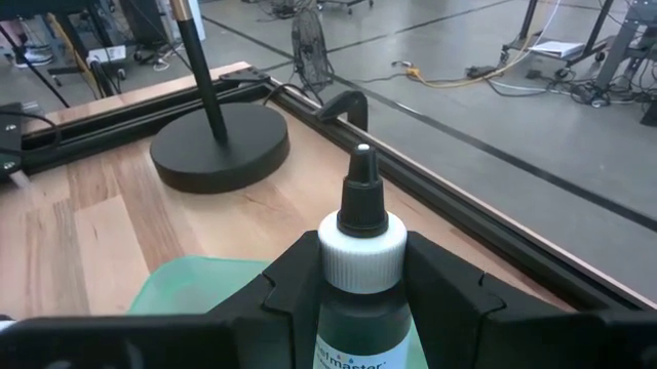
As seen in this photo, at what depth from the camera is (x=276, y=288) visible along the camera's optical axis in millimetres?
68

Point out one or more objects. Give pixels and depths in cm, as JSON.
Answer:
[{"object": "lamp pole", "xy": [200, 66], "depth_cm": 32.4}, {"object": "held bottle", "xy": [361, 277], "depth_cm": 9.4}]

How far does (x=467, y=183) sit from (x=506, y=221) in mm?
1497

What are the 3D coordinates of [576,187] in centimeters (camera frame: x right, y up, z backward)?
(118.9, 0.0, -158.9)

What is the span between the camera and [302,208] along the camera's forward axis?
31.5 cm

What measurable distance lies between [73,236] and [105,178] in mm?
86

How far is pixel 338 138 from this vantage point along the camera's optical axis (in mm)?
391

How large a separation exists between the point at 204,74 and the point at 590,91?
9.091 ft

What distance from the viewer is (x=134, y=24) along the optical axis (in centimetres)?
331.0

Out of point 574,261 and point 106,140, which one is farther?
point 106,140

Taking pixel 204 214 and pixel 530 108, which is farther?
pixel 530 108

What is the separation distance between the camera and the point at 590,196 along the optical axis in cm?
154.0

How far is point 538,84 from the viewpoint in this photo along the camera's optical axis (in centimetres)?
248.3

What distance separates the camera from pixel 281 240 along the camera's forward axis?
285 millimetres

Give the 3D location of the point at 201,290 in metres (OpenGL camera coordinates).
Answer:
(-0.073, -0.059, -0.190)

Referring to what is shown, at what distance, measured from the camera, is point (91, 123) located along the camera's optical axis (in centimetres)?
43.1

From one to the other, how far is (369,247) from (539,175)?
1901 millimetres

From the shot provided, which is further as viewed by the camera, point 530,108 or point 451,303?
point 530,108
